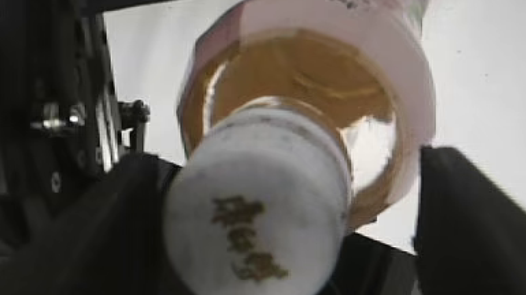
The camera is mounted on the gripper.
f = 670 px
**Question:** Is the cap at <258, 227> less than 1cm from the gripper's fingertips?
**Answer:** nope

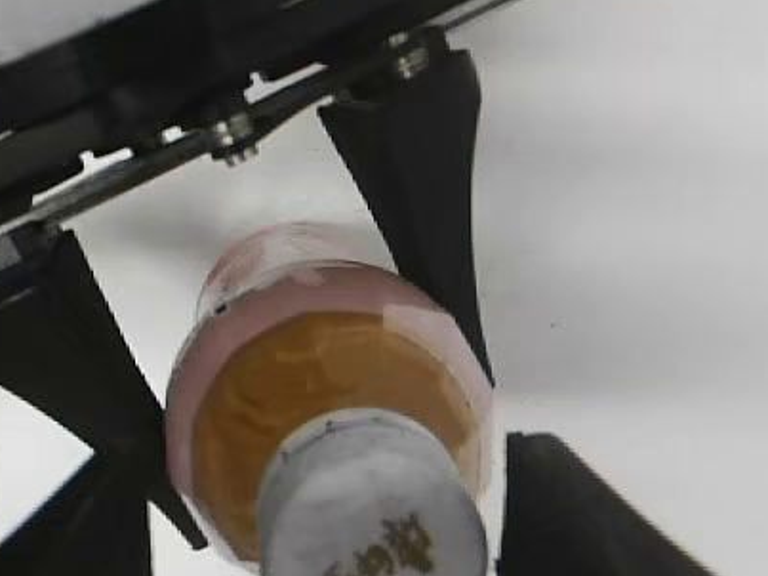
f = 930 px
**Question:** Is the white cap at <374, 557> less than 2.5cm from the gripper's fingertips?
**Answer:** yep

